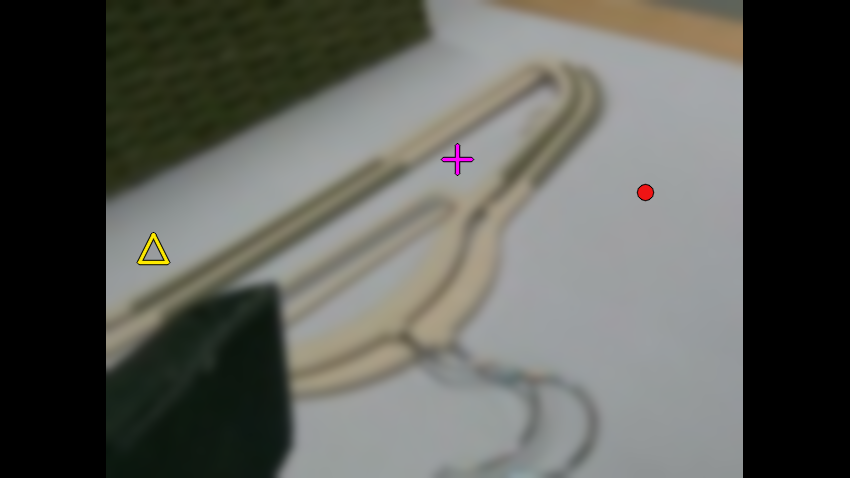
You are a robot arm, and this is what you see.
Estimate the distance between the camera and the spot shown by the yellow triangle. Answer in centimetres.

Looks like 40.2 cm.

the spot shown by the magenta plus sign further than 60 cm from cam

nope

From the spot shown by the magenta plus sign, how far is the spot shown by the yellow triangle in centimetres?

Roughly 16.7 cm.

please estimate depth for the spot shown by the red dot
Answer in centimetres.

It's roughly 34.5 cm from the lens.

